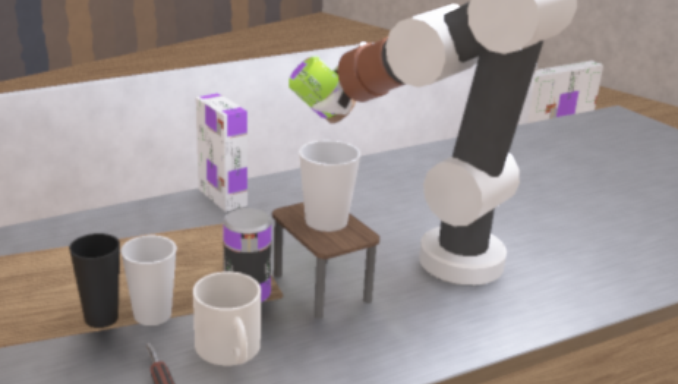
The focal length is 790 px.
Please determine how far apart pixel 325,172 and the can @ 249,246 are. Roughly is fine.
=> about 6 inches
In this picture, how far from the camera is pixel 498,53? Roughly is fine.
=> about 41 inches
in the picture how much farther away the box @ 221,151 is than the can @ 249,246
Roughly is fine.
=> about 10 inches
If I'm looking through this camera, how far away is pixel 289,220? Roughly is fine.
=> about 43 inches
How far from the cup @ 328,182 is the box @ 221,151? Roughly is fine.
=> about 12 inches
